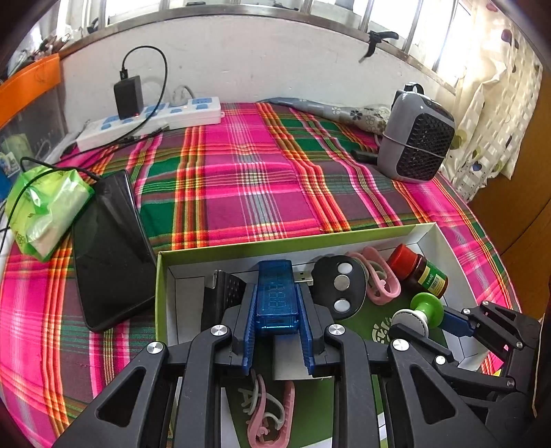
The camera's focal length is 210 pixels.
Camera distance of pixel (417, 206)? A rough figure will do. 0.24 m.
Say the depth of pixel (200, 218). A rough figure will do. 0.17 m.
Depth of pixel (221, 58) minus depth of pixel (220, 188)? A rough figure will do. 0.09 m.
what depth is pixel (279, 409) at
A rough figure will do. 0.09 m.
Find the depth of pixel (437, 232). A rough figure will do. 0.16 m.
